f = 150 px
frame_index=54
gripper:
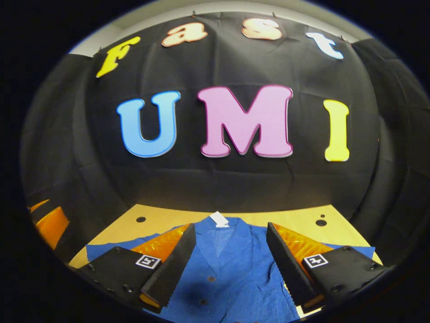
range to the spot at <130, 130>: 578 mm.
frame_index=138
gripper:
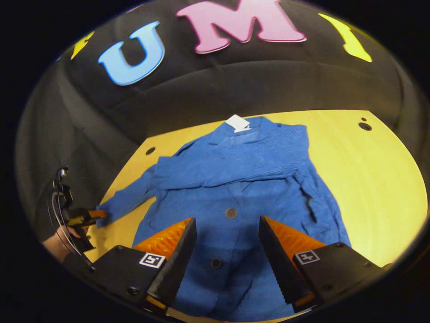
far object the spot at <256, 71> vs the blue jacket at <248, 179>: The spot at <256, 71>.
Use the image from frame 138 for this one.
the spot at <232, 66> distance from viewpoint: 380 mm.
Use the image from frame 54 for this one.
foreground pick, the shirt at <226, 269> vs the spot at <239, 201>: The shirt at <226, 269>.
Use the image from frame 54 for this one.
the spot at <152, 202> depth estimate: 711 mm.
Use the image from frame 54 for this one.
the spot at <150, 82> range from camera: 524 mm.
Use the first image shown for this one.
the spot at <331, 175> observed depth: 524 mm.
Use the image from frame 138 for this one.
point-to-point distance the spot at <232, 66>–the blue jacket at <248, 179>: 417 mm.
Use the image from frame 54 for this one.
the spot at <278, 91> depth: 474 mm.
